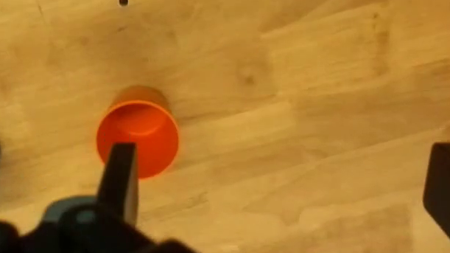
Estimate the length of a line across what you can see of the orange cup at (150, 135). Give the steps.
Actual size ≈ 8.3 cm
Endpoints: (104, 115), (177, 147)
Size in pixels = sqrt((177 - 104)^2 + (147 - 115)^2) = 80 px
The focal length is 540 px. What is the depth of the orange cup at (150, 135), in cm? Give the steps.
Depth = focal length * actual size / size in pixels = 540 * 8.3 / 80 = 56.0 cm
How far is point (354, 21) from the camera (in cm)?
54.6
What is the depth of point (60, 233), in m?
0.11
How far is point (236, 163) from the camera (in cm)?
58.7
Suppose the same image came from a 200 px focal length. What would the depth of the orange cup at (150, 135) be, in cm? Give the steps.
Depth = focal length * actual size / size in pixels = 200 * 8.3 / 80 = 20.8 cm
